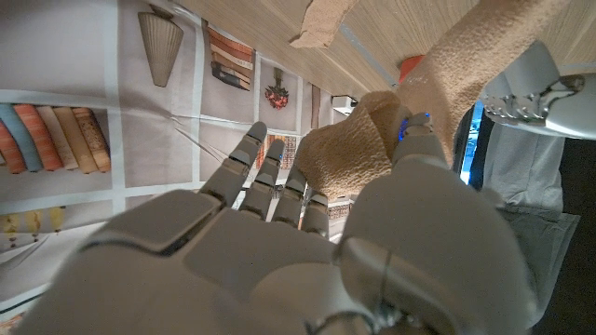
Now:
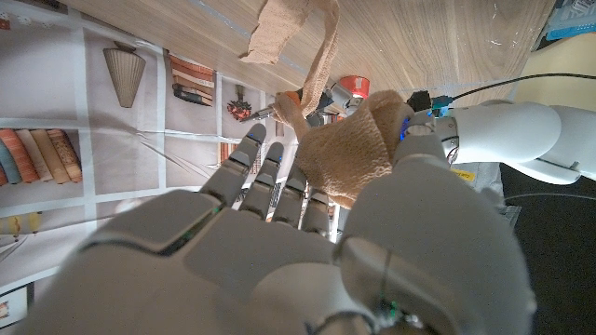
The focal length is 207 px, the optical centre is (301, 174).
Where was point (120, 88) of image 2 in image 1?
[154, 63]
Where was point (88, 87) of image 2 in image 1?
[119, 58]
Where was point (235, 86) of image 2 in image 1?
[273, 69]
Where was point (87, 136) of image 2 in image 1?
[116, 117]
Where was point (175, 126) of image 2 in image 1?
[211, 111]
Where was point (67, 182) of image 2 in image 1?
[94, 172]
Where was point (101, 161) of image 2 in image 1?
[131, 148]
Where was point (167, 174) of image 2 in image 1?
[201, 166]
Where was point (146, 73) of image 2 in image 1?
[184, 46]
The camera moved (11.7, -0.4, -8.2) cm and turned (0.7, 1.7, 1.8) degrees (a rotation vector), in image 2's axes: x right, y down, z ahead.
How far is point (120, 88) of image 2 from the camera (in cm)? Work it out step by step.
Match in image 1: (154, 63)
Lens distortion: small, but non-square pixels can throw off triangulation
Depth ≈ 49.4 cm
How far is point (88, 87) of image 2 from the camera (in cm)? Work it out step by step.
Match in image 1: (119, 58)
Lens distortion: small, but non-square pixels can throw off triangulation
Depth ≈ 45.6 cm
